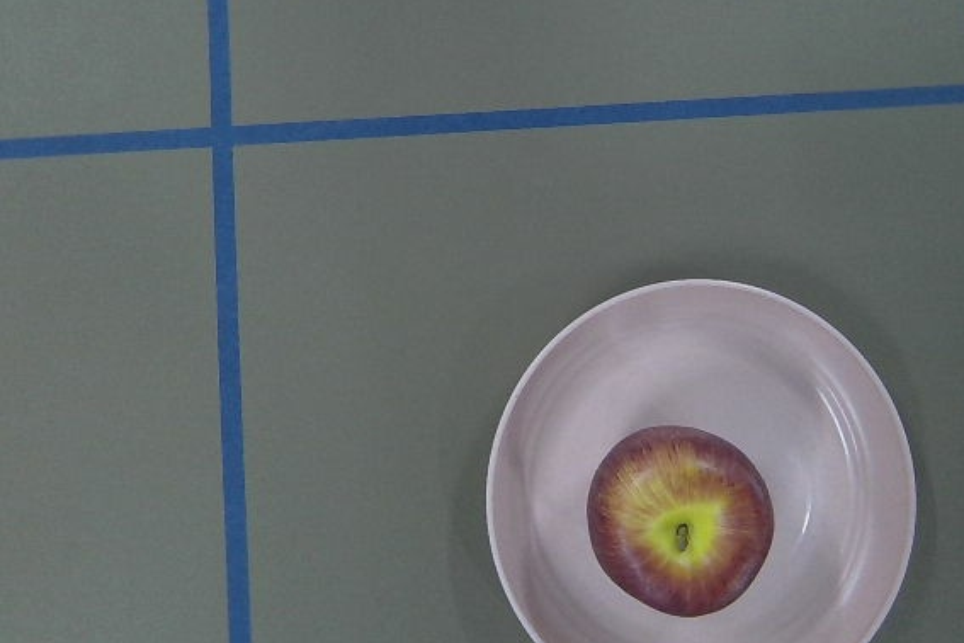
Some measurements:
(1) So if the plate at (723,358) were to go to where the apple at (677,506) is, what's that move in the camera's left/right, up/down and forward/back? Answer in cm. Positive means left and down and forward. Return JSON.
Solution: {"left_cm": 3.5, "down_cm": 5.3, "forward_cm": -7.4}
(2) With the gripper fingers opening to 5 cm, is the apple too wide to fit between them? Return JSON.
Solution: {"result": true}
